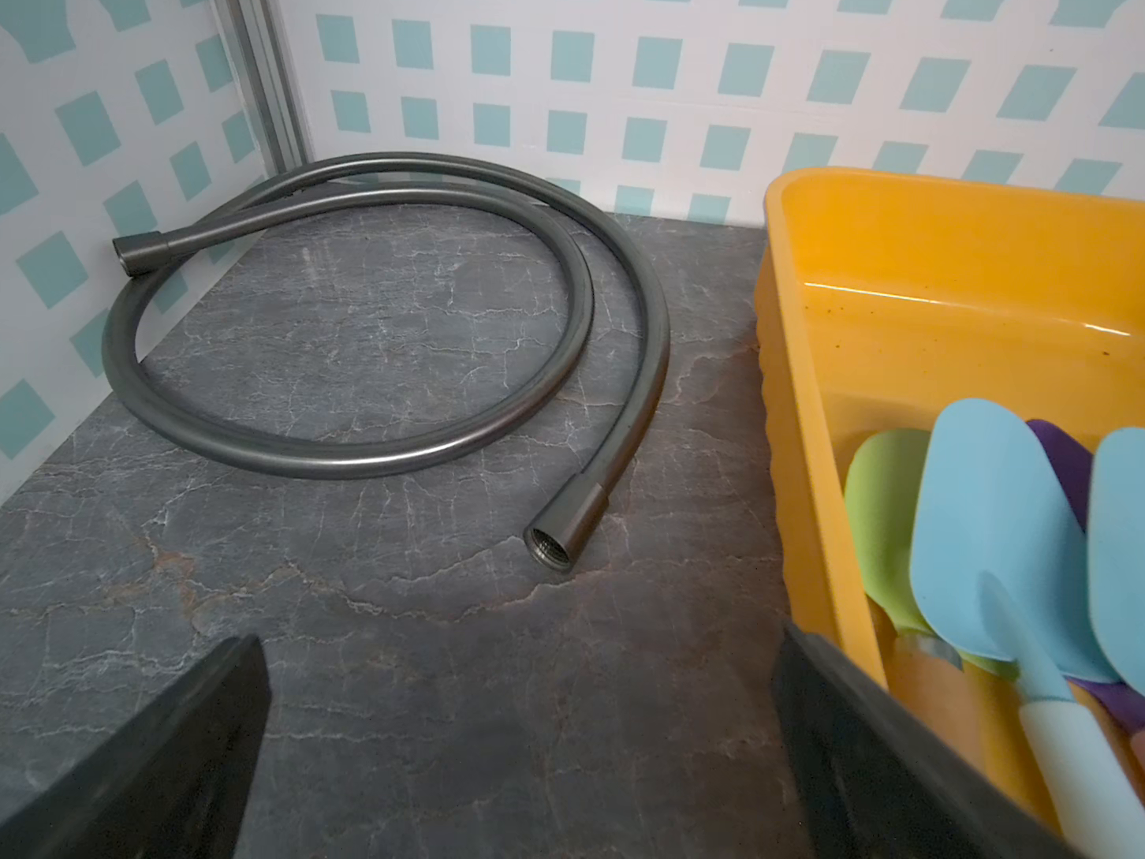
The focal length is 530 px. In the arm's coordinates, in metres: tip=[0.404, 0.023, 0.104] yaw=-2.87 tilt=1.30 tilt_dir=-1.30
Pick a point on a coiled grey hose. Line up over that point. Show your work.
Coiled grey hose: at (385, 321)
Going straight down, the gripper lands at: (510, 800)
Error right in the picture ≈ -0.073 m
Error up in the picture ≈ 0.212 m
Picture right, in the arm's axes = (cos(yaw), sin(yaw)) = (cos(-2.87), sin(-2.87)) = (-0.963, -0.268)
Picture up, in the arm's axes = (-sin(yaw), cos(yaw)) = (0.268, -0.963)
Move = error right × picture right + error up × picture up = -0.073 × (-0.963, -0.268) + 0.212 × (0.268, -0.963) = (0.127, -0.185) m
Target = tip + move = (0.404, 0.023) + (0.127, -0.185) = (0.531, -0.162) m
Distance to move = √(0.127² + (-0.185)²) = 0.224 m
Lined up before the move (within 0.02 m)? 0.224 ≥ 0.02, so no
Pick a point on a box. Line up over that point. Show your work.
Box: at (976, 297)
Going straight down, the gripper lands at: (510, 800)
Error right in the picture ≈ 0.272 m
Error up in the picture ≈ 0.218 m
Picture right, in the arm's axes = (cos(yaw), sin(yaw)) = (cos(-2.87), sin(-2.87)) = (-0.963, -0.268)
Picture up, in the arm's axes = (-sin(yaw), cos(yaw)) = (0.268, -0.963)
Move = error right × picture right + error up × picture up = 0.272 × (-0.963, -0.268) + 0.218 × (0.268, -0.963) = (-0.204, -0.283) m
Target = tip + move = (0.404, 0.023) + (-0.204, -0.283) = (0.200, -0.260) m
Distance to move = √((-0.204)² + (-0.283)²) = 0.349 m
Lined up before the move (within 0.02 m)? 0.349 ≥ 0.02, so no
